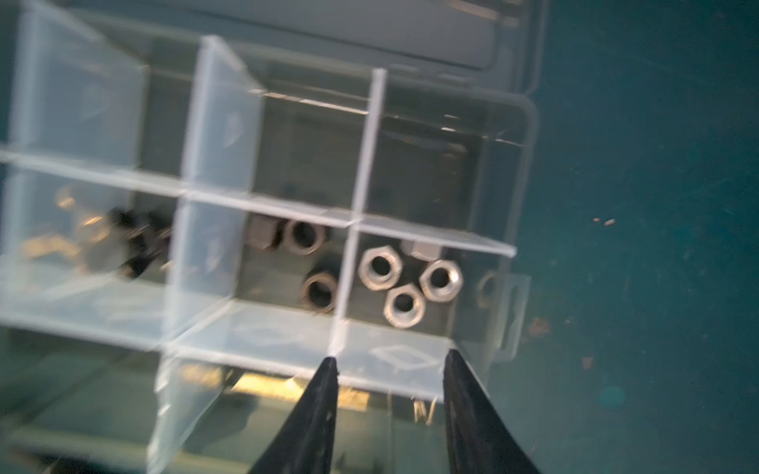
Query: Determine, in the wrist camera frame, whether the TCP must shift up or down to point straight at the larger silver nut at (265, 231).
Result: Up
Query: How far left/right must the TCP travel to sit in line with the larger silver nut at (265, 231)? Roughly is fine.
Result: Left by 0.07m
Query: I'd like the distance from the camera to the larger silver nut at (265, 231). Roughly is fine.
Result: Approximately 0.15m
